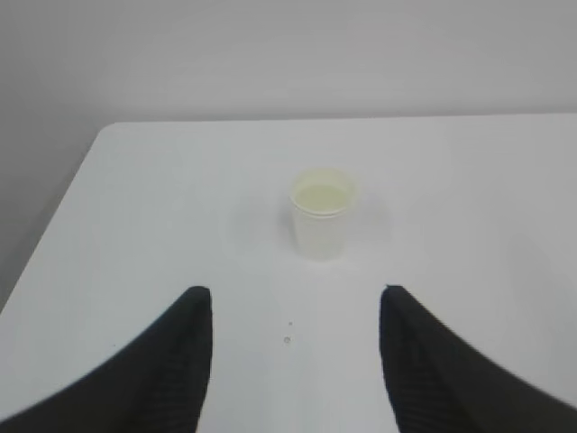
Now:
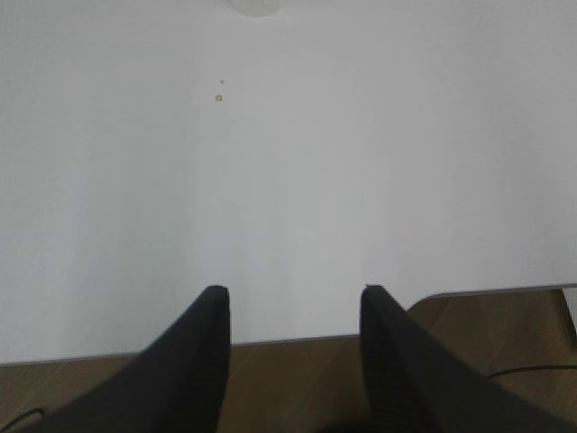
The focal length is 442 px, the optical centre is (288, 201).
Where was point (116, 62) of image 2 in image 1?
hidden
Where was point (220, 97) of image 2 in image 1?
[288, 339]
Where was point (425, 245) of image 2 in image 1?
out of view
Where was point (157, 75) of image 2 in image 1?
[232, 318]
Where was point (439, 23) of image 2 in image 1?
[494, 266]
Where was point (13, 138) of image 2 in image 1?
hidden
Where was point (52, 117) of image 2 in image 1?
hidden
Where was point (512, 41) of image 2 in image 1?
[571, 285]
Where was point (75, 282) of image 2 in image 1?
out of view
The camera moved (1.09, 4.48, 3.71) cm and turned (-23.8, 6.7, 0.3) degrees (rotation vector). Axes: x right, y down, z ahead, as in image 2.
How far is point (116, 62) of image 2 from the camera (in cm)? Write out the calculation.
Same point in image 1: hidden, so can't triangulate
Depth ~ 40.2 cm
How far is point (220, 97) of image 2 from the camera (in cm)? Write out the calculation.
Same point in image 1: (288, 339)
Lens distortion: small
Without the rotation = (288, 339) rotated by (23.8, -6.7, -0.3) degrees = (237, 151)
Disparity in y = 151 - 97 = 54 px
Pixels from centre = 151 - 201 = -50 px
Depth = (focal length * move down - pixels from centre * move ahead) / disparity = (442 * 4.48 - (-50) * 3.71) / 54 = (1980.16 - (-185.5)) / 54 = 2165.66 / 54 = 40.1 cm
